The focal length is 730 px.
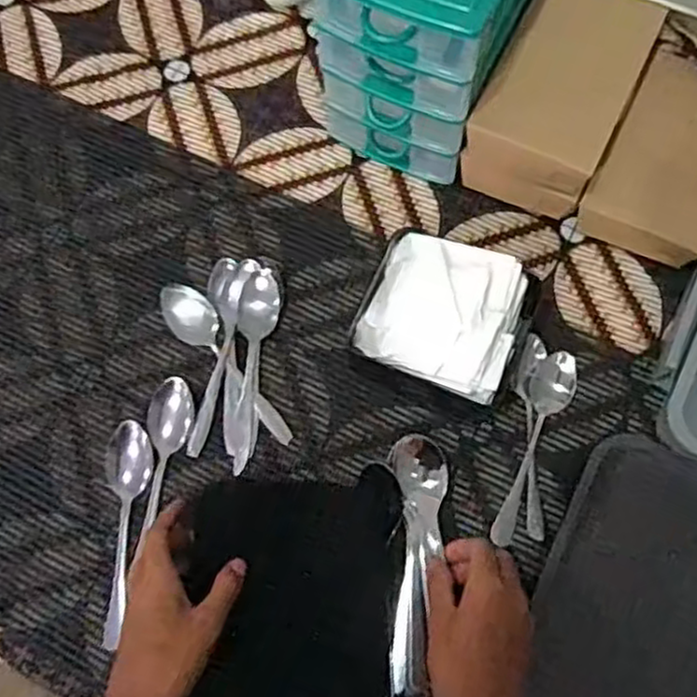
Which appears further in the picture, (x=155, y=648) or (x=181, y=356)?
(x=181, y=356)

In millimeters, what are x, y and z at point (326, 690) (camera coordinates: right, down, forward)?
(-17, 259, 551)

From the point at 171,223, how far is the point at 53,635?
36.3cm

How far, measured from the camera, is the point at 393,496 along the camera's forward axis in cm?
58.4

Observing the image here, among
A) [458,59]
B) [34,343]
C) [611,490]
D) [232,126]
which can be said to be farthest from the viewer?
[232,126]

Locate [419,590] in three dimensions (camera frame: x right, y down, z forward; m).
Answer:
(0.055, 0.188, 0.564)

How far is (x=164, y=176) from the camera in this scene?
688 millimetres

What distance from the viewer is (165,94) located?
723mm

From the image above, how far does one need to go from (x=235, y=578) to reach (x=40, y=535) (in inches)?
7.17

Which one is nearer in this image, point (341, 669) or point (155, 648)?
point (155, 648)

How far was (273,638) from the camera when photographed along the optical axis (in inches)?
22.33

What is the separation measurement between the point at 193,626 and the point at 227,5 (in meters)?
0.598

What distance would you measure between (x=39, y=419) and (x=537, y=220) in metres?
0.474

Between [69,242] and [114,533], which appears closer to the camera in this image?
[114,533]

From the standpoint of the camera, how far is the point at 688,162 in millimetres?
639

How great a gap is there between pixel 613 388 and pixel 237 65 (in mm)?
478

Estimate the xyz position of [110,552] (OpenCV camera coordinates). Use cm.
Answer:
(-19.2, 16.4, 58.7)

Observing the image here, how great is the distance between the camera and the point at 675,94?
2.141 ft

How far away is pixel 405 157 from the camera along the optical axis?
67.8 centimetres

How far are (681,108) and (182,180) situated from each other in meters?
0.458

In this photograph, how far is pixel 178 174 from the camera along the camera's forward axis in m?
0.688

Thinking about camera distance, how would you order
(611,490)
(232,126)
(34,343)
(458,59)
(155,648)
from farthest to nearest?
(232,126) > (34,343) > (611,490) > (458,59) > (155,648)

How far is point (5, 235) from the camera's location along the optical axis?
676 mm
